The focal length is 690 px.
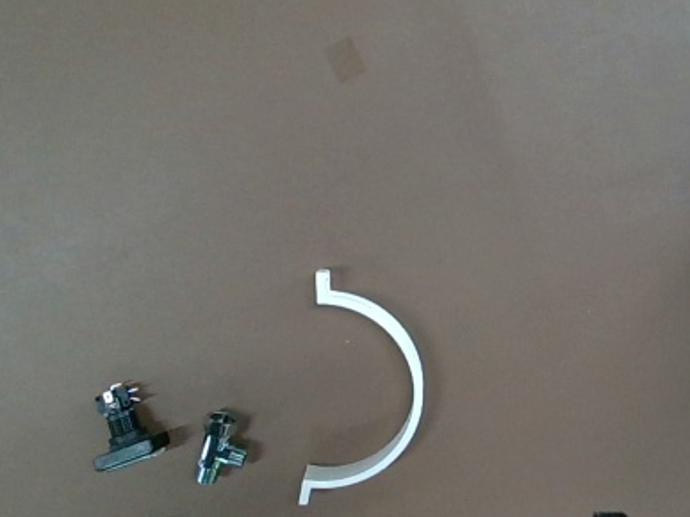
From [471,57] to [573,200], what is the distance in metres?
0.14

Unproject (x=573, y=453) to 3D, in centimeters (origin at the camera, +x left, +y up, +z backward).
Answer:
(-19.3, -16.5, -56.2)

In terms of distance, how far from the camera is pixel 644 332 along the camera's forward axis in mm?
543

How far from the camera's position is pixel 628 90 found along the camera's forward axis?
1.714 ft

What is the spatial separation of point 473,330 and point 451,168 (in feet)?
0.44

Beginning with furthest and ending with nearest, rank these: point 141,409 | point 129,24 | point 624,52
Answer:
point 141,409
point 129,24
point 624,52

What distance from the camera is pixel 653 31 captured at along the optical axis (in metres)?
0.52

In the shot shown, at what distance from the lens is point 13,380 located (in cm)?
60.9

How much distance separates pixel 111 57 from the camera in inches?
22.33

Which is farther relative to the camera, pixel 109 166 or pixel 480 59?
pixel 109 166

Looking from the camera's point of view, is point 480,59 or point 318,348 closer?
point 480,59

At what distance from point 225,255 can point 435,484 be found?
25.9 centimetres

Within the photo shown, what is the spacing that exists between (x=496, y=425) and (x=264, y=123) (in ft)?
1.02

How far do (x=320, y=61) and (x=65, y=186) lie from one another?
8.95 inches

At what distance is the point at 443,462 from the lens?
576mm

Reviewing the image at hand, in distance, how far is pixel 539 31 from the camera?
52.5cm

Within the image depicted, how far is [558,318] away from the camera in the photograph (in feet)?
1.80

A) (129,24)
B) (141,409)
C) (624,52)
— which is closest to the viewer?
(624,52)

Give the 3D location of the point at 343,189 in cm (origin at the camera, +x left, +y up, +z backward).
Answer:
(0.0, 5.5, -55.8)

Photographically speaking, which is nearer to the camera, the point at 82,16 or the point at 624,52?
the point at 624,52

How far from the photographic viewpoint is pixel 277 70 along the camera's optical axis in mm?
553

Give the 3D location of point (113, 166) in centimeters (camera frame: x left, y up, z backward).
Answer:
(18.2, 7.3, -57.8)

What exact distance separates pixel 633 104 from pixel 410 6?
0.19 metres
